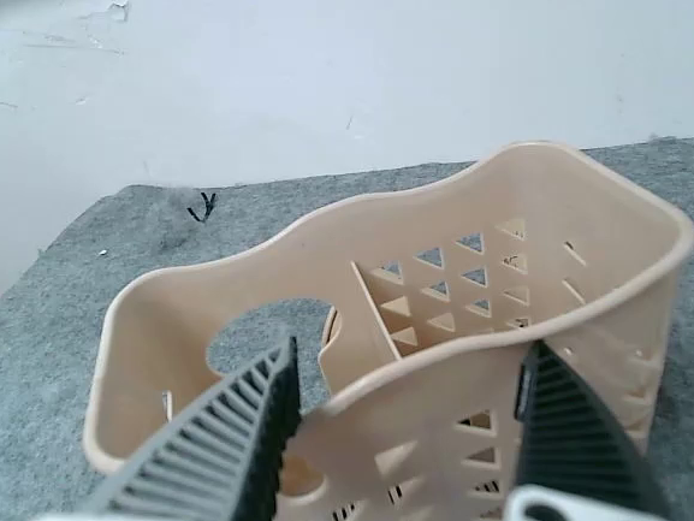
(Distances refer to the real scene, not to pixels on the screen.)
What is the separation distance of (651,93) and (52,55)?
0.648m

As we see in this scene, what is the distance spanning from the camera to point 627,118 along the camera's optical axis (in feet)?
1.819

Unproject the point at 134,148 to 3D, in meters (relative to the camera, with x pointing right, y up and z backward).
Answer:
(-0.272, 0.143, -0.698)

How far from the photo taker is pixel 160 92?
0.635 meters

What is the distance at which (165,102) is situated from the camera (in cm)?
64.4

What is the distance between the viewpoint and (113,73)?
630 mm

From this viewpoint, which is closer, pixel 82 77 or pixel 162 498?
pixel 162 498

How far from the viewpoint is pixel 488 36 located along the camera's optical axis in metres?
0.525

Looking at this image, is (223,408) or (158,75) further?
(158,75)

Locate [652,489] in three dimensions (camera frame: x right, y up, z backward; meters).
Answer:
(0.046, -0.034, -0.082)

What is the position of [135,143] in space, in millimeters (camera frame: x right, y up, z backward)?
(-268, 148, -692)

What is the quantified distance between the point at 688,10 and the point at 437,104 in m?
0.236

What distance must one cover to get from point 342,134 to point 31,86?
1.255 ft

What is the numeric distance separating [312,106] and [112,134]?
0.268 m

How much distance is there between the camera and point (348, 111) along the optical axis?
606 mm

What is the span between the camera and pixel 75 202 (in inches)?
30.88

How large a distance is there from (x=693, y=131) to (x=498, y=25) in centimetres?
23.0

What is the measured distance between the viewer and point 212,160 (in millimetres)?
688

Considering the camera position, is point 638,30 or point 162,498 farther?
point 638,30

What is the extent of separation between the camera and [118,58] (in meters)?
0.615

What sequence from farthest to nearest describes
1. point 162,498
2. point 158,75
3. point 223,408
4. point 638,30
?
1. point 158,75
2. point 638,30
3. point 223,408
4. point 162,498

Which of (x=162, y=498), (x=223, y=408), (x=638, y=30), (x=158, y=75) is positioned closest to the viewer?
(x=162, y=498)

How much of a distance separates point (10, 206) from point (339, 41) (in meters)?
0.575
